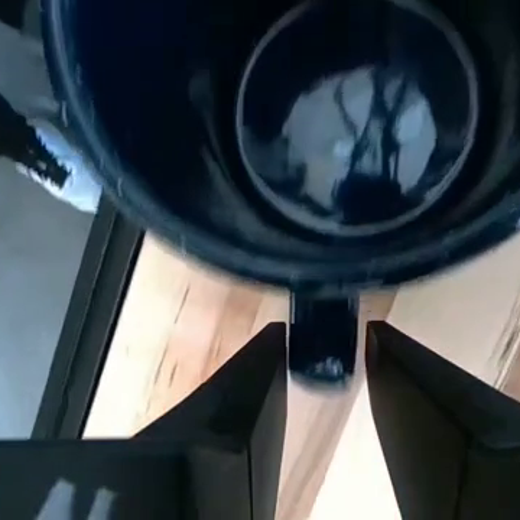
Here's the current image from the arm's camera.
<question>how far is the handle away from the gripper tips
Measure in cm. A rough figure will do.</question>
<answer>~1 cm</answer>
<question>How far must you still advance to be level with the black mug in cm? A rough figure will do.</question>
<answer>~5 cm</answer>
<question>Up-down offset from the TCP line to the black mug, per the wrist camera in cm? A rough figure will do.</question>
<answer>4 cm up</answer>
